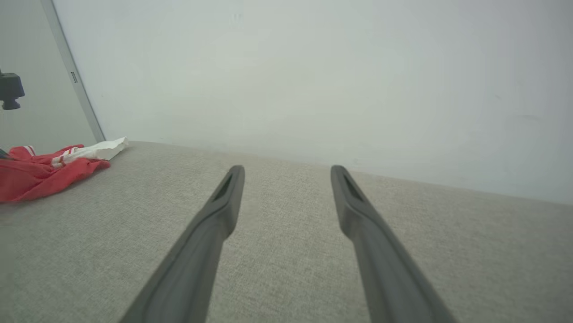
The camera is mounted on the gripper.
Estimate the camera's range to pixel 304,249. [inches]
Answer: 7.7 inches
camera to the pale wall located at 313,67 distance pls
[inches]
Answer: 17.7 inches
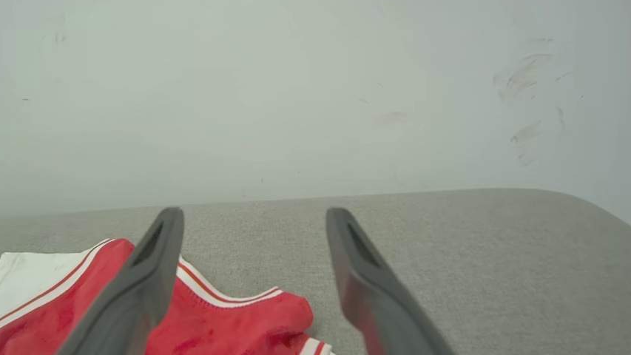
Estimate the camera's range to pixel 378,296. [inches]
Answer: 3.1 inches
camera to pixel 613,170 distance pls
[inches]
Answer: 26.9 inches
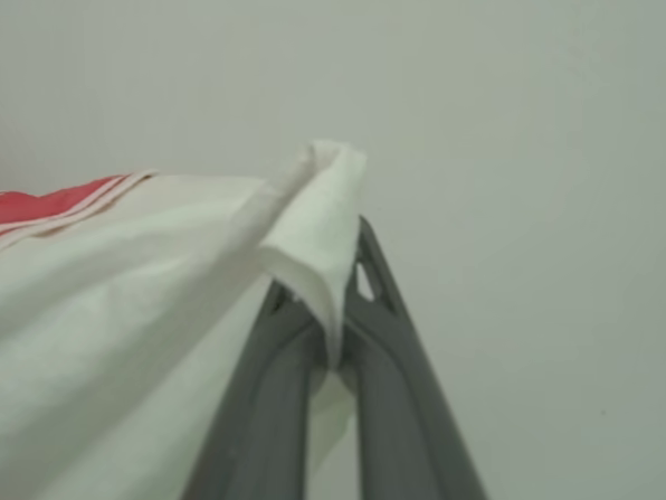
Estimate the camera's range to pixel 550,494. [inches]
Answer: 13.9 inches
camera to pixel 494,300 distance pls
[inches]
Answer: 12.7 inches
